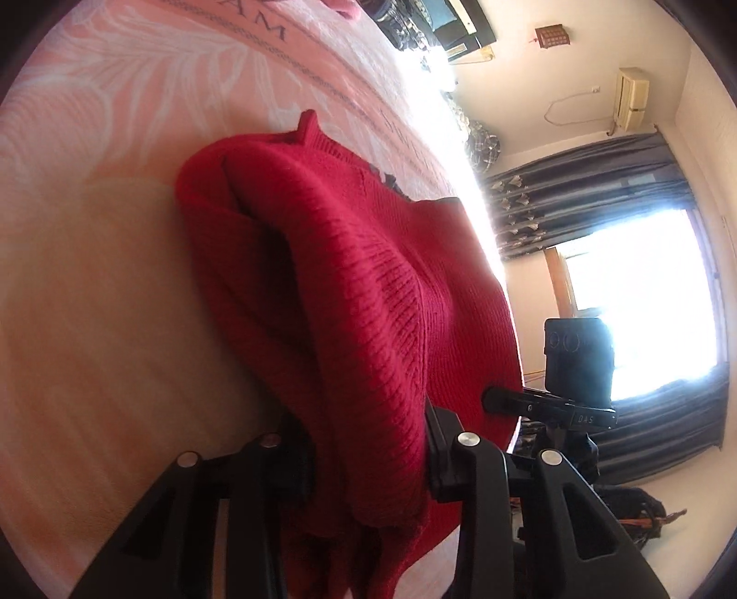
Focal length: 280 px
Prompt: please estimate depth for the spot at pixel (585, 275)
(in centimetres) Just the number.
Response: 208.5

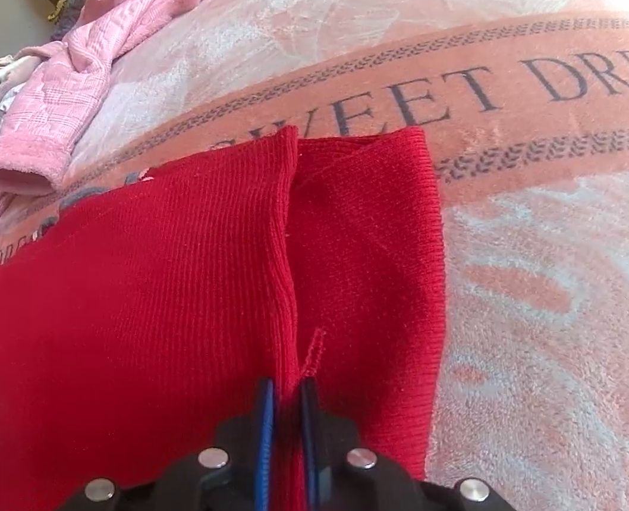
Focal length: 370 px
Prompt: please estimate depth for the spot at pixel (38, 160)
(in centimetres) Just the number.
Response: 28.5

